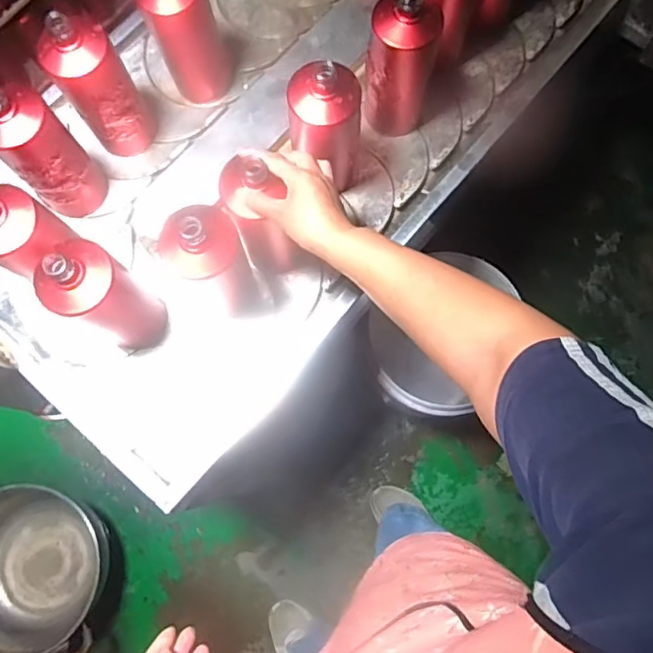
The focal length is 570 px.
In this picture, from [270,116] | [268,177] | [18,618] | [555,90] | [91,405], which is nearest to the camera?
[268,177]

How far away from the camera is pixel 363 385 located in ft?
4.484

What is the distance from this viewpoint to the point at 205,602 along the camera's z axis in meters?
1.309

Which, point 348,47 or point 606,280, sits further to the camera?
point 606,280

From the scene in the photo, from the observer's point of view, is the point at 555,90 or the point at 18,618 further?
the point at 555,90

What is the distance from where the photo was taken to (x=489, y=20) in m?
0.810

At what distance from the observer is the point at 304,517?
1306mm

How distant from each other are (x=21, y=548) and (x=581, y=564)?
1344mm

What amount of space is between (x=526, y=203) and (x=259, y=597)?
3.847 ft

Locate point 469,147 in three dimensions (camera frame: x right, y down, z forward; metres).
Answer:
(0.199, -0.247, 0.792)

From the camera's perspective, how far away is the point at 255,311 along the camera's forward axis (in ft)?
2.510

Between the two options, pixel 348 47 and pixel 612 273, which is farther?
pixel 612 273

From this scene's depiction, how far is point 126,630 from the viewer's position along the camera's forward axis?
129.9 centimetres

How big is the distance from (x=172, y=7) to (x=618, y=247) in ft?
4.008

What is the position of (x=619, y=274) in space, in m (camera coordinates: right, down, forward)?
(0.747, -0.133, 1.455)

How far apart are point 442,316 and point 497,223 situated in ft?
3.874

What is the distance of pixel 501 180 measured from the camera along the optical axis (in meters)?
1.514

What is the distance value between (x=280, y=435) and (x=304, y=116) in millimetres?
844

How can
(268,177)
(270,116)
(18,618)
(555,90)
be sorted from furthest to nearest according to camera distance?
(555,90) → (18,618) → (270,116) → (268,177)

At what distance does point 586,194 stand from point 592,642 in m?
1.436

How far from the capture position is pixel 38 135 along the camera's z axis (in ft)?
2.161

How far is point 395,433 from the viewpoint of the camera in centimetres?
136.6

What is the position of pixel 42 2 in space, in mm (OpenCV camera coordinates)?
(-672, -765, 1363)
